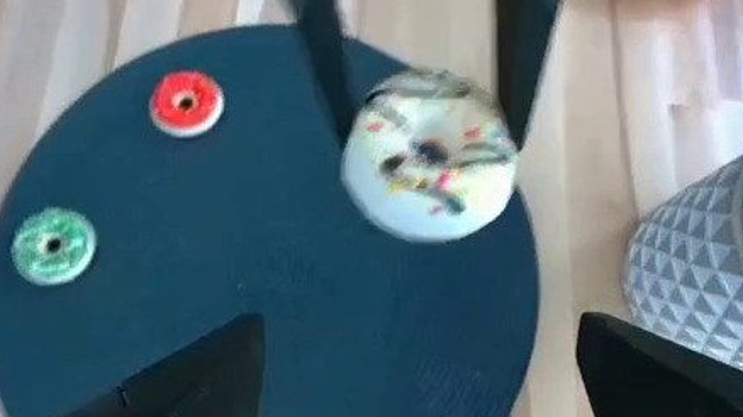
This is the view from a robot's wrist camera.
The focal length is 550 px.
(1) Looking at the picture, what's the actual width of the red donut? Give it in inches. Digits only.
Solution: 2.0
